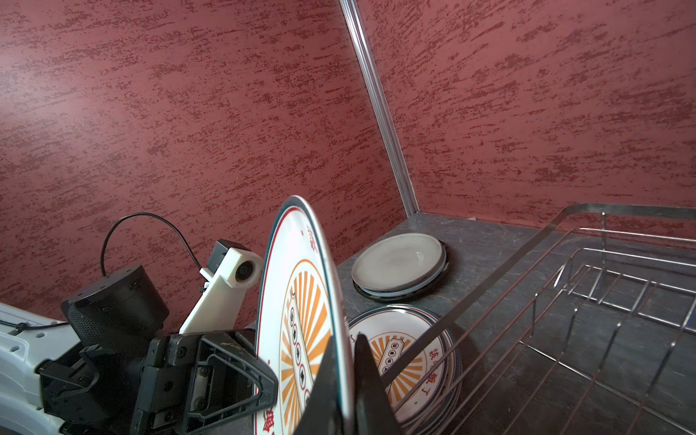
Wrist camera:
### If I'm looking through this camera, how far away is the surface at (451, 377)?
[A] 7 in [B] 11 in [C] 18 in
[B] 11 in

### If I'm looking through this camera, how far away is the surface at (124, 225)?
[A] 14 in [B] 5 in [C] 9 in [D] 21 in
[D] 21 in

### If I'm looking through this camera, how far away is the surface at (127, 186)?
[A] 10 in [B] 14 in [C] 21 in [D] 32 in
[C] 21 in

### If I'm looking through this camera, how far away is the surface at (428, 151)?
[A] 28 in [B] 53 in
[A] 28 in

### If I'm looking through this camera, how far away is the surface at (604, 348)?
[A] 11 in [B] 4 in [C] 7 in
[A] 11 in

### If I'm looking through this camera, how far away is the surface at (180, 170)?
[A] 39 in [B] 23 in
[B] 23 in

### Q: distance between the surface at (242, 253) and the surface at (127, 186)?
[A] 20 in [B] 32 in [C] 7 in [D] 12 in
[A] 20 in

